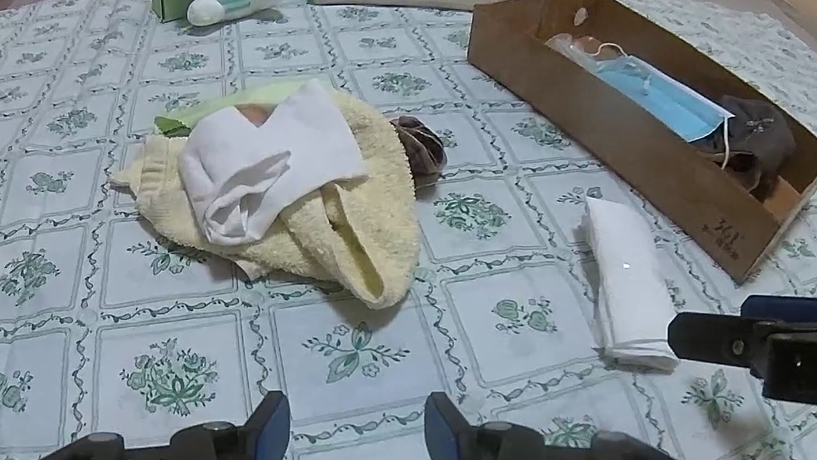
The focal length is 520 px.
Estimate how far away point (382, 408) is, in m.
0.254
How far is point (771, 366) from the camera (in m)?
0.132
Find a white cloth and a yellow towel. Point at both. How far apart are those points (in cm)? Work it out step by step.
White cloth: at (244, 171), depth ≈ 28.5 cm
Yellow towel: at (354, 234), depth ≈ 28.4 cm
Difference in the image plane ≈ 7.1 cm
Depth difference = 28.5 − 28.4 = 0.1 cm
Straight-line distance = √(difference in the image plane² + depth difference²) = √(7.1² + 0.1²) = 7.1 cm
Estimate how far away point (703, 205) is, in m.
0.320
